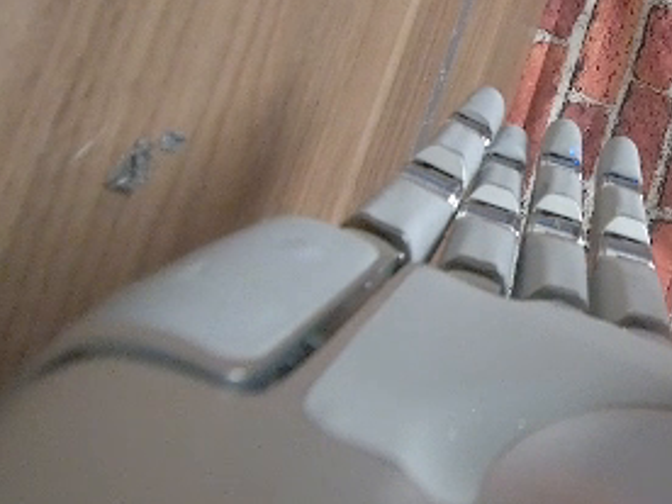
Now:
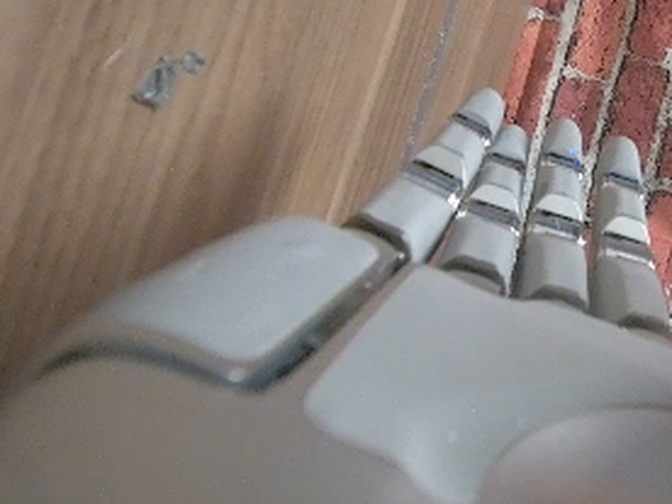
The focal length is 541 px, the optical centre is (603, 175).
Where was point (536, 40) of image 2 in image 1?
[543, 63]
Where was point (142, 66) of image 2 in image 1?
[115, 155]
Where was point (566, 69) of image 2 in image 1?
[570, 93]
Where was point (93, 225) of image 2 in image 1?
[61, 314]
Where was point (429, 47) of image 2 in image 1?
[428, 86]
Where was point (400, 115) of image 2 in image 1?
[396, 155]
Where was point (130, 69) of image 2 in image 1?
[104, 158]
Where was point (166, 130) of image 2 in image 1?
[142, 210]
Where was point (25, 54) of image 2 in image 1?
out of view
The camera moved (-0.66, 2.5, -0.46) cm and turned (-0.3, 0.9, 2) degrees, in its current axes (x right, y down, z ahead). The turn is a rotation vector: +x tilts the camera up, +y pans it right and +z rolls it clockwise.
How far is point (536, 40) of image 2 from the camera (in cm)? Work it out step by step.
Match in image 1: (543, 63)
Lens distortion: small, but non-square pixels can throw off triangulation
Depth by eye ≈ 64.8 cm
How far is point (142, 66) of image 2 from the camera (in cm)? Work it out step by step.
Match in image 1: (115, 155)
Lens distortion: small, but non-square pixels can throw off triangulation
Depth by eye ≈ 14.2 cm
